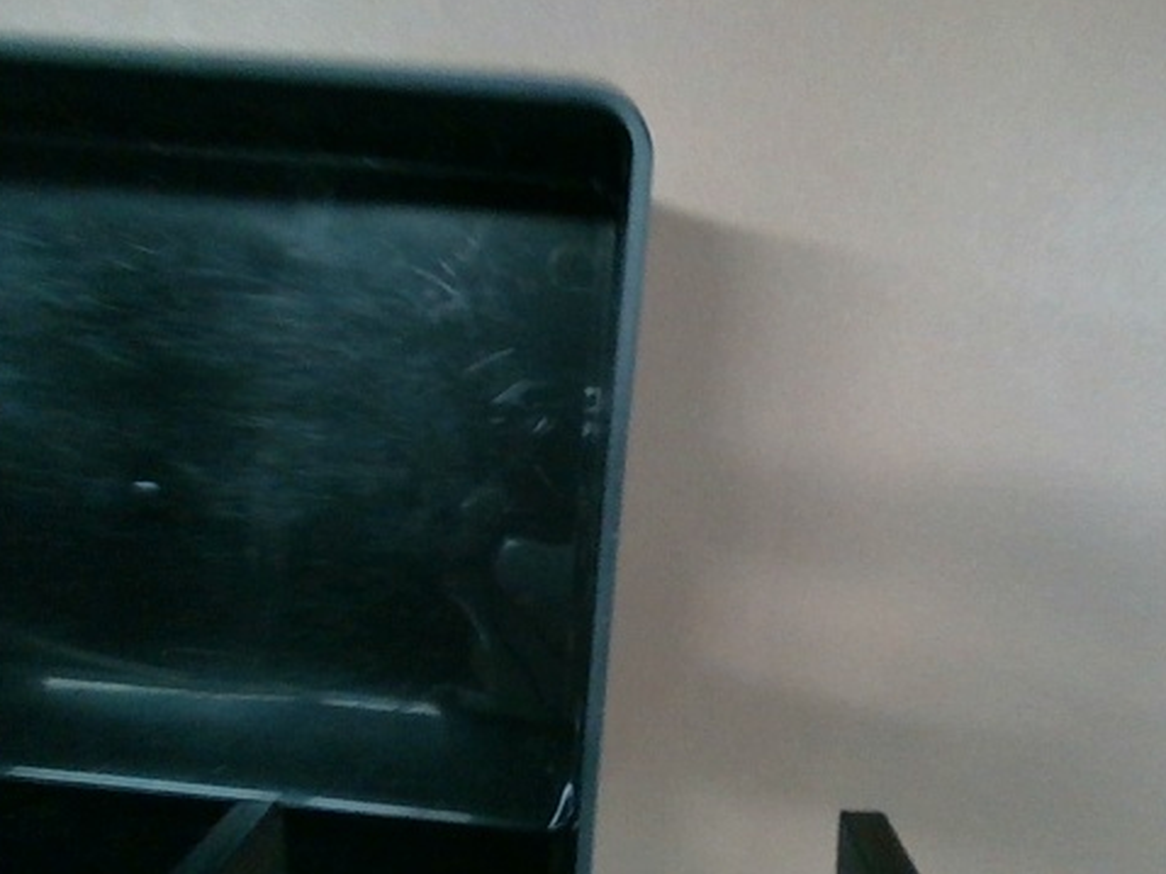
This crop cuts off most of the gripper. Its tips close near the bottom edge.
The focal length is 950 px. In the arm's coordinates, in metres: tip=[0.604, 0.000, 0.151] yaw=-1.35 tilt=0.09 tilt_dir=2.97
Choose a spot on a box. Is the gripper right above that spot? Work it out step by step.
Box: pixel (239, 354)
Going straight down, the gripper lands at: (593, 686)
Error right in the picture ≈ -0.119 m
Error up in the picture ≈ 0.076 m
Picture right, in the arm's axes = (cos(yaw), sin(yaw)) = (cos(-1.35), sin(-1.35)) = (0.219, -0.976)
Picture up, in the arm's axes = (-sin(yaw), cos(yaw)) = (0.976, 0.219)
Move = error right · picture right + error up · picture up = -0.119 · (0.219, -0.976) + 0.076 · (0.976, 0.219) = (0.048, 0.133) m
New position = tip + move = (0.604, 0.000) + (0.048, 0.133) = (0.652, 0.133) m
Distance to move = √(0.048² + 0.133²) = 0.141 m
Lined up (within 0.02 m)? 0.141 ≥ 0.02, so no
